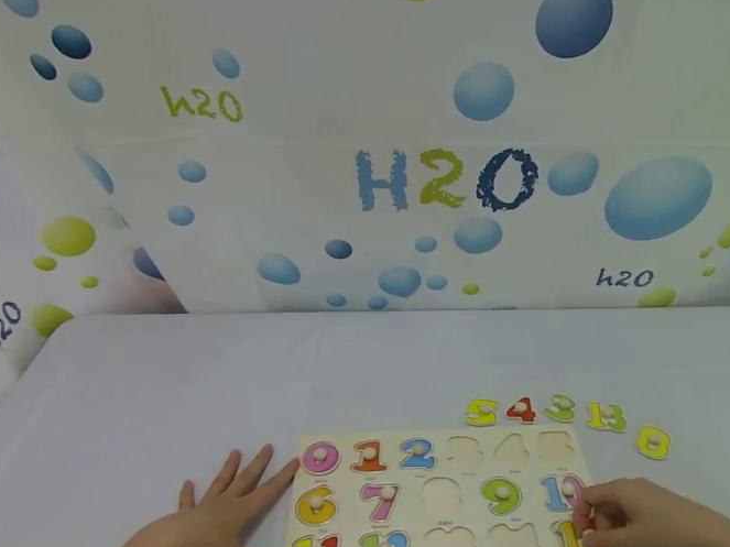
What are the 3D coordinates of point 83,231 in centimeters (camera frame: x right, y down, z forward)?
(-33.5, -5.5, 69.5)

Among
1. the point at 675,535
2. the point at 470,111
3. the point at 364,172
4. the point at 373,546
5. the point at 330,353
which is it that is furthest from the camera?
the point at 330,353

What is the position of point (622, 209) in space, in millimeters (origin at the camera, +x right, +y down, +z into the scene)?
(310, -86, 604)

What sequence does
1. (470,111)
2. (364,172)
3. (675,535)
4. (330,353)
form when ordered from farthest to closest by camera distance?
(330,353) > (364,172) > (470,111) > (675,535)

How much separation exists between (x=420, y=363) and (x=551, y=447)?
0.636ft

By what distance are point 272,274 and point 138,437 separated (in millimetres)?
258

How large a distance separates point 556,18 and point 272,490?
53.5cm

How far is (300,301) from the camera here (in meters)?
0.746

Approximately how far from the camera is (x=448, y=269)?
677mm

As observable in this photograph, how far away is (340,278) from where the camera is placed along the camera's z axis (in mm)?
709

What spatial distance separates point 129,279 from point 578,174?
590 millimetres

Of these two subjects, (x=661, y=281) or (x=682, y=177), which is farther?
(x=661, y=281)

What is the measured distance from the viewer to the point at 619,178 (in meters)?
0.578

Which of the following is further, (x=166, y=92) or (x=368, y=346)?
(x=368, y=346)

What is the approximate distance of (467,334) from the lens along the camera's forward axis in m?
0.691

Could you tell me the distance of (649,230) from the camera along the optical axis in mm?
627

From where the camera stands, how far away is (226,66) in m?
0.511

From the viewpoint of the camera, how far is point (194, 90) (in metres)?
0.546

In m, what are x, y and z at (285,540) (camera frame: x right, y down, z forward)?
(-0.070, 0.265, 0.470)

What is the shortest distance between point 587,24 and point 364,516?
0.531 metres

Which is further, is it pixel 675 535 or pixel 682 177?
pixel 682 177

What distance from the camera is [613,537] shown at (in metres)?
0.412

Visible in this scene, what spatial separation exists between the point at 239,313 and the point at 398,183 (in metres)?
0.326
